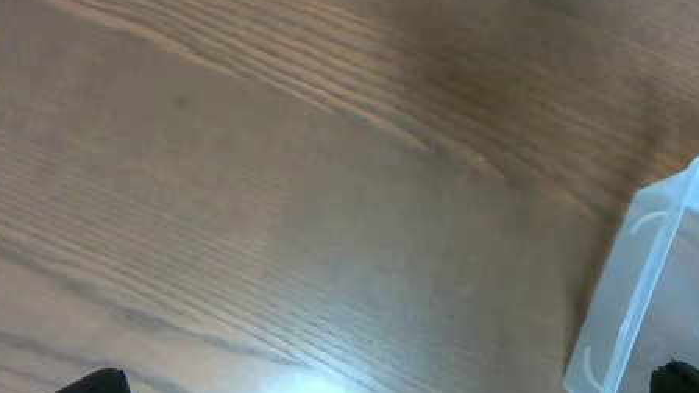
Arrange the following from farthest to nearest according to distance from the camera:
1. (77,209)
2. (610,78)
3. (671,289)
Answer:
(77,209) > (610,78) > (671,289)

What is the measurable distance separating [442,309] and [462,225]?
6.4 centimetres

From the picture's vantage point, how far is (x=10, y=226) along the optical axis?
0.41 meters

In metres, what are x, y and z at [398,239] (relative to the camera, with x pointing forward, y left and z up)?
(0.377, -0.037, -0.032)

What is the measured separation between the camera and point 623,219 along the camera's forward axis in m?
0.36

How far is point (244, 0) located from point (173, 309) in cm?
24.2

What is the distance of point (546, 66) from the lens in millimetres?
379

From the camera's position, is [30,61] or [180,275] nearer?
[180,275]

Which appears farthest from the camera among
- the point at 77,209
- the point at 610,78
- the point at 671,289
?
the point at 77,209

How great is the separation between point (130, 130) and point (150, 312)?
139 millimetres

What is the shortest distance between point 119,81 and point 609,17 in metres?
0.38

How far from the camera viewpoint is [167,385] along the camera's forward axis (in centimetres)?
38.3

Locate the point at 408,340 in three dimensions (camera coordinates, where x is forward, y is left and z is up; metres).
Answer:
(0.368, -0.044, -0.106)

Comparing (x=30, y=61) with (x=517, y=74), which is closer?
(x=517, y=74)

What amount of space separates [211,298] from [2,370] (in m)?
0.16

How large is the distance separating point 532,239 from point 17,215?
1.270 feet

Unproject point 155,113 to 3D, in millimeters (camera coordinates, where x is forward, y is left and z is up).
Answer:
(406, 146, 63)

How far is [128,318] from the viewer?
0.39m

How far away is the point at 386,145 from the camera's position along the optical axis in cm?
38.5

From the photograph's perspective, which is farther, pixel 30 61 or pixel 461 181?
pixel 30 61

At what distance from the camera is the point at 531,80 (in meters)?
0.38

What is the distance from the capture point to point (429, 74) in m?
0.39

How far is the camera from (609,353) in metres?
0.29
